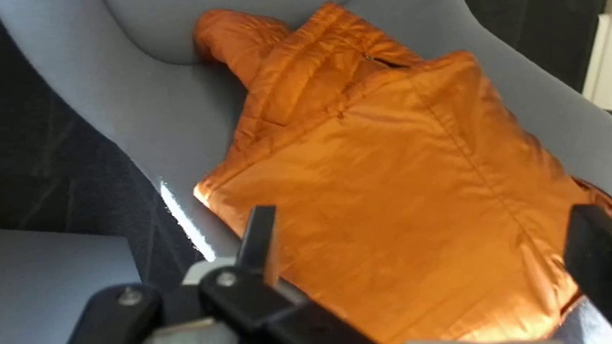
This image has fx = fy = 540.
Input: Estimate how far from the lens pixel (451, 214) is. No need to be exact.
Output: Relative to the camera, pixel (451, 214) sits at a depth of 55 cm.
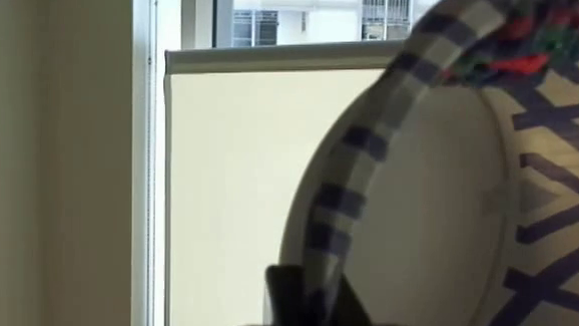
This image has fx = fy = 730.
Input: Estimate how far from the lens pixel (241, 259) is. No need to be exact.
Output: Relative to the camera, pixel (241, 259) sits at a depth of 93 cm.
